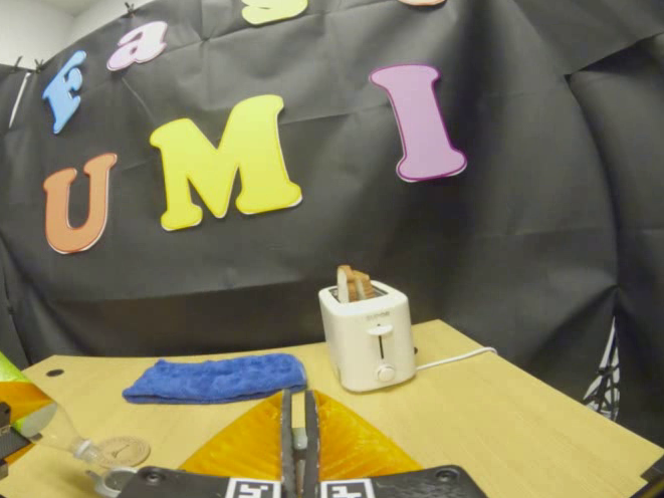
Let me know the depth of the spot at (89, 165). About 32.0 in.
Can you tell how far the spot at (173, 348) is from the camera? About 32.1 in.
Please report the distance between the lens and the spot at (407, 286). About 30.7 in.
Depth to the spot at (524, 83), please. About 26.4 in.
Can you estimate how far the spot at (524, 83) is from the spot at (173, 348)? About 50.5 in.
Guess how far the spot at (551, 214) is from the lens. About 27.8 in.
